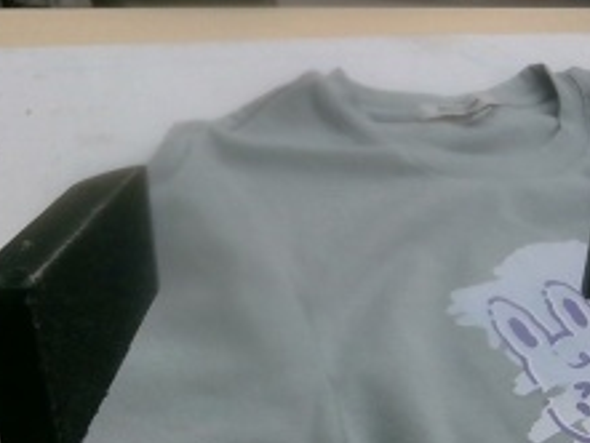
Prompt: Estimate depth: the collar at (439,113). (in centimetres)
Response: 33.4 centimetres

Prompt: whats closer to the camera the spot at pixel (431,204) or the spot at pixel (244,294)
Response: the spot at pixel (244,294)

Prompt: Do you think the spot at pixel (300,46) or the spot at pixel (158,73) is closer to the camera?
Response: the spot at pixel (158,73)

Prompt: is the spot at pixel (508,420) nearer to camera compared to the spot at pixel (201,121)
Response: yes

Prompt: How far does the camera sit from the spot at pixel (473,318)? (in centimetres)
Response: 22.9 centimetres

